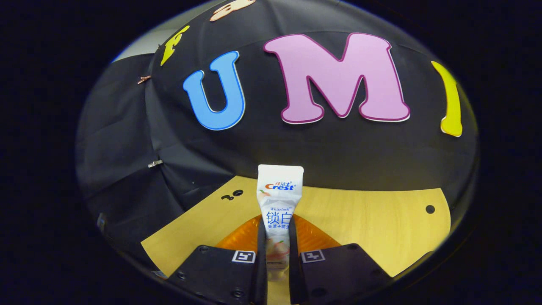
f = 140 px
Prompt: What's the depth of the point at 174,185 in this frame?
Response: about 29.2 inches

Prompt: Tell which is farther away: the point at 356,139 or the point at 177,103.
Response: the point at 177,103

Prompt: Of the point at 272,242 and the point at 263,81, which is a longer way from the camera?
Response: the point at 263,81

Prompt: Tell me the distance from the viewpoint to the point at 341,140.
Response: about 14.2 inches

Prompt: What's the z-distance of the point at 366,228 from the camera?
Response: about 11.1 inches

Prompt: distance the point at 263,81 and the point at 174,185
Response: about 35.2 inches

